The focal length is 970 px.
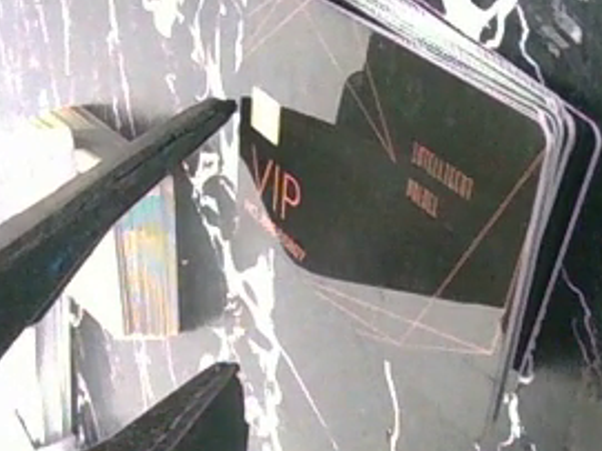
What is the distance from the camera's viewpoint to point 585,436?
0.447 ft

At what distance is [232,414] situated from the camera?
0.14 meters

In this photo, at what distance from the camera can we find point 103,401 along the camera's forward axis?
40.0 centimetres

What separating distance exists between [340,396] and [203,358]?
8.2 cm

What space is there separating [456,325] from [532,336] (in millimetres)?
13

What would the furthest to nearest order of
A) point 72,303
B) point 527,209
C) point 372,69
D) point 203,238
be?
point 72,303, point 203,238, point 372,69, point 527,209

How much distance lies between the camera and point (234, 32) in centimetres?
23.7

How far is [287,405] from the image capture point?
24.7 centimetres

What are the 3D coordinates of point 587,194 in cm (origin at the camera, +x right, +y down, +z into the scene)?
(4.3, -0.5, 14.2)

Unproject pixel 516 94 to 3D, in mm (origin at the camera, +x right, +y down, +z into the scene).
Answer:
(32, -19, 140)

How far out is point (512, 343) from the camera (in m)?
0.16

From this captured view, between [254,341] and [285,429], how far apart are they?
0.98 inches

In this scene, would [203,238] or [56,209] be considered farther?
[203,238]

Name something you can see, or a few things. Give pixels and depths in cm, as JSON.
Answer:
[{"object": "credit cards", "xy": [420, 194], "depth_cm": 15.9}]

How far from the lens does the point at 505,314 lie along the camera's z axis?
151 mm

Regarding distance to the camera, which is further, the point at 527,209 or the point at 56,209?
the point at 56,209

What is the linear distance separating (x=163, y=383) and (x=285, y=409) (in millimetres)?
91

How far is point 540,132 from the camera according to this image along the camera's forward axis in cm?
13.4
